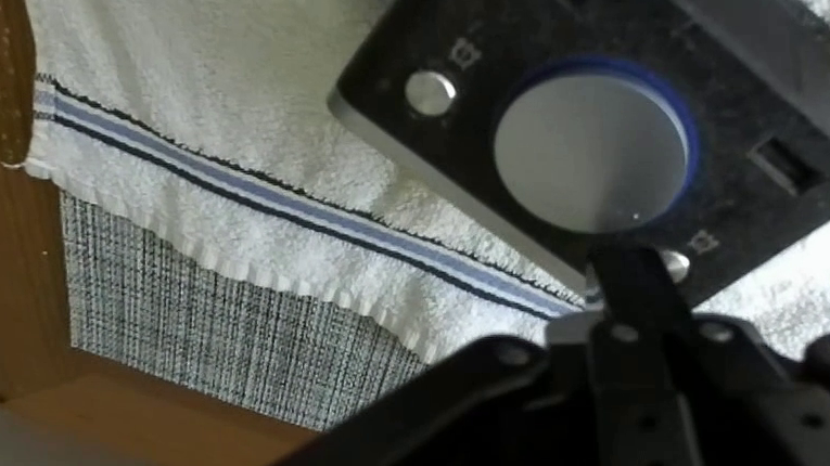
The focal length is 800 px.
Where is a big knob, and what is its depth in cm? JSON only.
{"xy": [592, 158], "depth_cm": 15.9}
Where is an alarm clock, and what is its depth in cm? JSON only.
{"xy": [617, 43], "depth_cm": 14.7}
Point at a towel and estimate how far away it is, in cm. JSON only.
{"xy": [255, 62], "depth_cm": 24.2}
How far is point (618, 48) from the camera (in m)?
0.148
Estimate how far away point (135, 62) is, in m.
0.249
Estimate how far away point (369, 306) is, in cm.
30.0
